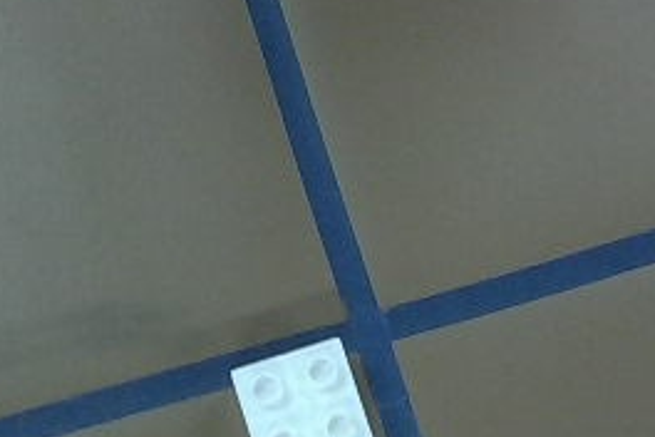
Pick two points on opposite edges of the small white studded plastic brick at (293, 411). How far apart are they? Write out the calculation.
Physical size ≈ 3.0 cm
Edges: (248, 426), (355, 392)
Apparent size = √((355 - 248)² + (426 - 392)²) = 112 px
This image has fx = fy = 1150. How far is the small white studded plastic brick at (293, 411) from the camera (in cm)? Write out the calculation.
Distance = focal length × physical size / apparent size = 1150 × 3.0 / 112 = 30.8 cm
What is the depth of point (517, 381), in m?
0.334
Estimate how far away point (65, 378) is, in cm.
33.4
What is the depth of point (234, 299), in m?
0.339
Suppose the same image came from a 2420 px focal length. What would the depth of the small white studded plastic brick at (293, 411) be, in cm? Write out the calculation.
Distance = focal length × physical size / apparent size = 2420 × 3.0 / 112 = 64.8 cm
